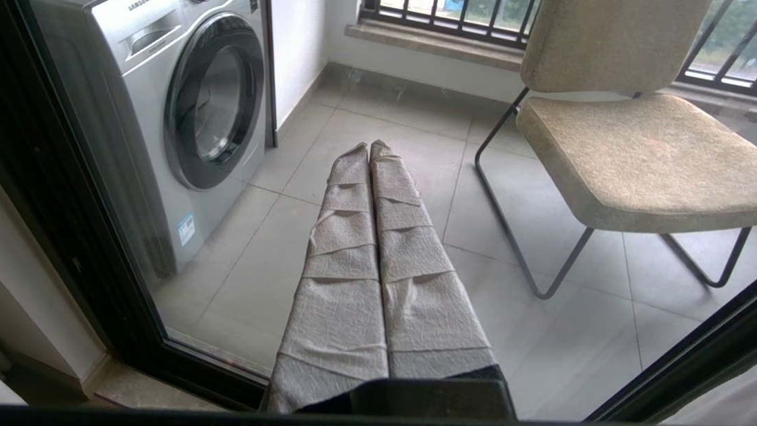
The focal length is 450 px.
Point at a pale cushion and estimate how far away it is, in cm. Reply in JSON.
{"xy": [622, 10], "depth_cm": 128.9}
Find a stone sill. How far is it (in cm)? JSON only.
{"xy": [720, 102], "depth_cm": 161.9}
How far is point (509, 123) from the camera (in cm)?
184.3
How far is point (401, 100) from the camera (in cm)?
201.9
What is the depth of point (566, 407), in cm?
111.6
